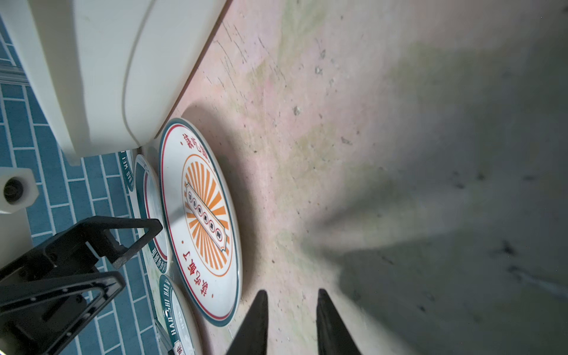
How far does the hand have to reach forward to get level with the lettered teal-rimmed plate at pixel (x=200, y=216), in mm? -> 109 mm
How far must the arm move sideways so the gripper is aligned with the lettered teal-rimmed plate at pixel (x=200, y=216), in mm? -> left: 88 mm
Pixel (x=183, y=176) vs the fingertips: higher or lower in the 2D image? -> higher
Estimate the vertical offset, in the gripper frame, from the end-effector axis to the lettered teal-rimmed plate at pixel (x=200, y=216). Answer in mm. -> down: 33 mm
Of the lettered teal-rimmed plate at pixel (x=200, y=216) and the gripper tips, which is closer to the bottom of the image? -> the gripper tips
